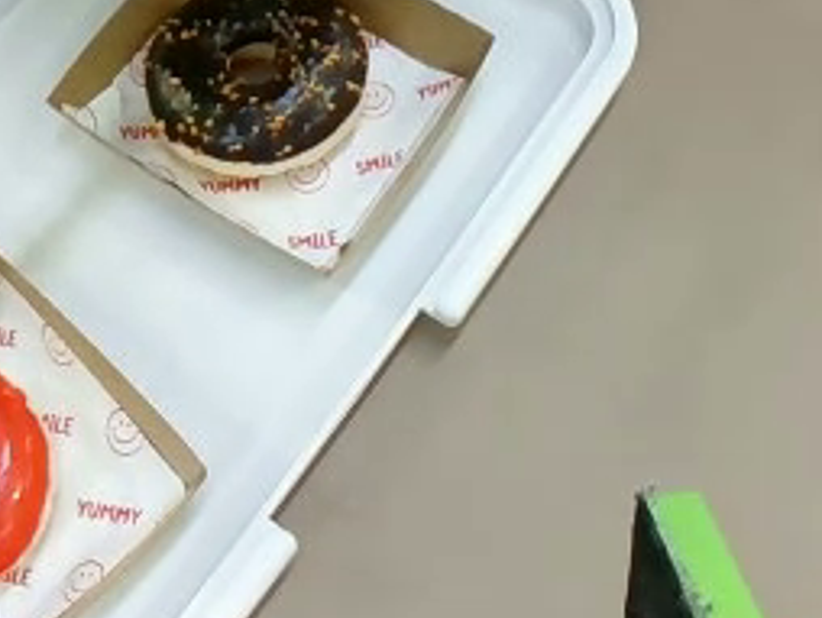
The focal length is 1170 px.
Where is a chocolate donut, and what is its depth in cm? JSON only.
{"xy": [260, 63], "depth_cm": 48.6}
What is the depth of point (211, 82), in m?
0.482
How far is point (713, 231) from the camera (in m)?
0.474
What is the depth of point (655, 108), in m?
0.501
